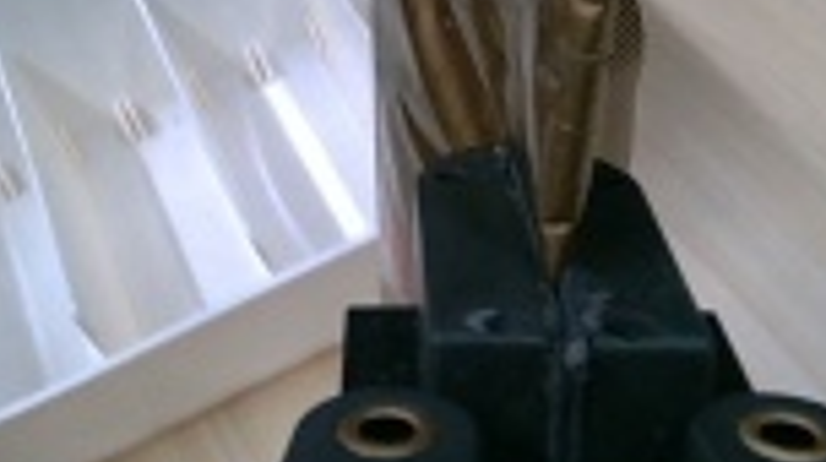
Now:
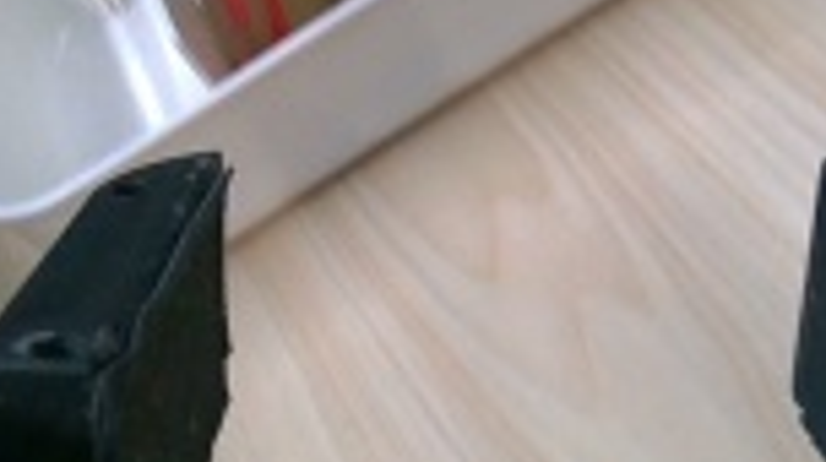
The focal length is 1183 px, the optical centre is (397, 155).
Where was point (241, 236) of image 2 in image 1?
[113, 457]
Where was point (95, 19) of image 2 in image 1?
out of view
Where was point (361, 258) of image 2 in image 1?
out of view
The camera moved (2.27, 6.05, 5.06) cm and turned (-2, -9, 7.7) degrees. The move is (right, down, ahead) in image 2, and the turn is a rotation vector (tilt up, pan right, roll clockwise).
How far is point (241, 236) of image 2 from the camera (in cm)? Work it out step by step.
Same point in image 1: (113, 457)
Lens distortion: small
Corrected for the turn = (113, 457) rotated by (2, 9, -7.7) degrees = (344, 429)
Shift in y = 429 - 236 = 193 px
Pixels from centre = 429 - 155 = 274 px
Depth = (focal length × move down - pixels from centre × move ahead) / shift = (1183 × 6.05 - 274 × 5.06) / 193 = (7157.15 - 1386.44) / 193 = 5770.71 / 193 = 29.9 cm
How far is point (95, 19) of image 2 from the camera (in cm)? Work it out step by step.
Same point in image 1: out of view, so can't triangulate
Estimated depth ≈ 38.5 cm
